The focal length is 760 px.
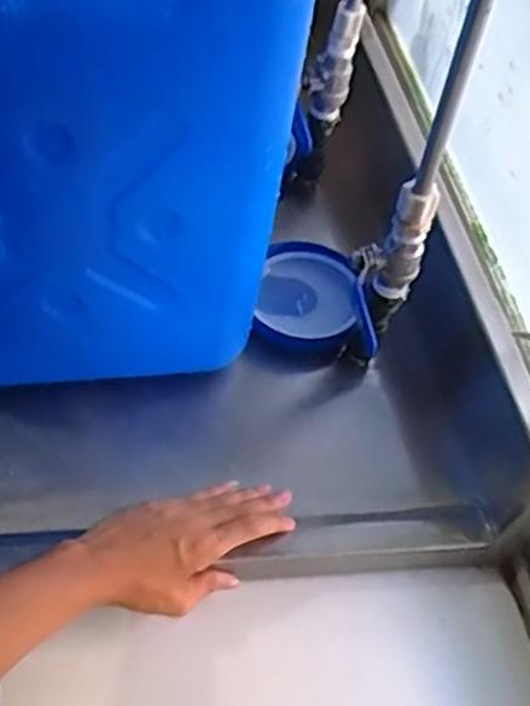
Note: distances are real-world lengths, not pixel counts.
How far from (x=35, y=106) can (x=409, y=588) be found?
1.550 feet

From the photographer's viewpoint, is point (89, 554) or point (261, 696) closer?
point (89, 554)

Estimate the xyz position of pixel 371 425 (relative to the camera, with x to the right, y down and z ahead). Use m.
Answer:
(0.095, 0.069, 0.738)

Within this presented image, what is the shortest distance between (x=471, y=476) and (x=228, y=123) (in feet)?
1.226

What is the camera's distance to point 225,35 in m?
0.435

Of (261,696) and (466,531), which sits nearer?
(261,696)

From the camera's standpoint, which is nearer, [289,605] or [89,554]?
[89,554]

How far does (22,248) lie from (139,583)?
0.821 ft

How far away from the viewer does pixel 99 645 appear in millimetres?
559

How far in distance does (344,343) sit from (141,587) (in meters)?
0.307

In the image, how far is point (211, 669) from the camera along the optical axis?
57.8 centimetres

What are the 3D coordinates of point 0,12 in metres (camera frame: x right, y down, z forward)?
(-0.141, -0.180, 0.390)

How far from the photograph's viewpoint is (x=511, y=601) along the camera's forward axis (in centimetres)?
66.4

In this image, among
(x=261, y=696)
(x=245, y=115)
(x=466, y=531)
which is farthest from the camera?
(x=466, y=531)

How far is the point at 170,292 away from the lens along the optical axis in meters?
0.578

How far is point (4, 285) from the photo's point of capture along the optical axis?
1.719ft

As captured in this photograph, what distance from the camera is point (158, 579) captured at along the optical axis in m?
0.541

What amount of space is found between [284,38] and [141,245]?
0.539ft

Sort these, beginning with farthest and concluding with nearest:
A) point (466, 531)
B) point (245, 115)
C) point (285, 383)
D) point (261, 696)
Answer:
1. point (285, 383)
2. point (466, 531)
3. point (261, 696)
4. point (245, 115)

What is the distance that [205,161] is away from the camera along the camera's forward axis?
492 millimetres

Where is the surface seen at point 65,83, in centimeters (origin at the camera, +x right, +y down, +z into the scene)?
(-11.6, -15.5, 42.8)

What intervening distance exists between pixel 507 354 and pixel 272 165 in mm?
271

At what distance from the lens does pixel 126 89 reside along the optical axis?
17.34 inches
